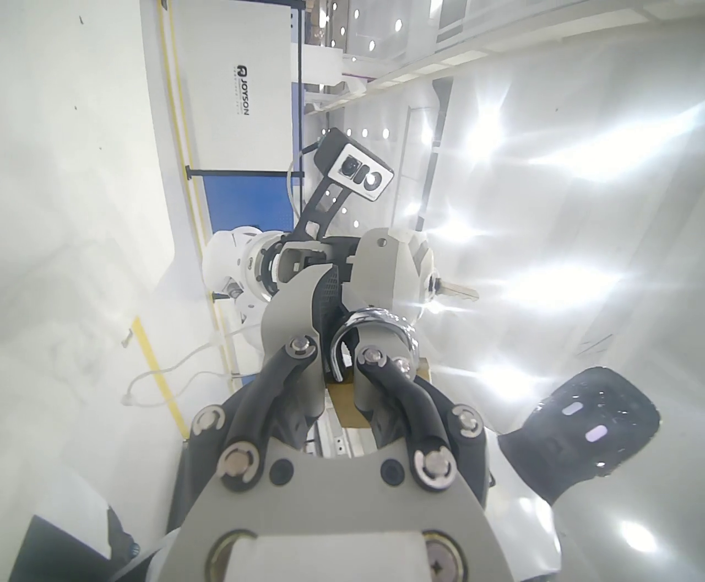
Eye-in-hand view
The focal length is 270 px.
Prompt: Find the distance between the point at (209, 308) and the camera. Give it in m.
Response: roughly 3.3 metres

Prompt: Give the 3D distance separating the point at (377, 381) and the point at (584, 318). Give it in m.
Response: roughly 4.8 metres

Prompt: If you measured straight from the point at (510, 399) to the point at (406, 4) with a ruler, what would you get in m?
Response: roughly 7.0 metres

Prompt: How far away does the point at (584, 318) sit from the point where this was shot in m?
Response: roughly 3.5 metres

Prompt: Measure how much further back the point at (498, 351) is relative to the point at (121, 146). Give it in m.
Response: roughly 4.2 metres

Prompt: Would the point at (377, 381) be more than 0.04 metres from the camera in this shot? True or false?
Response: true

Prompt: Is the point at (406, 4) nearer than 10 metres to the camera or not? True or false?
Response: true

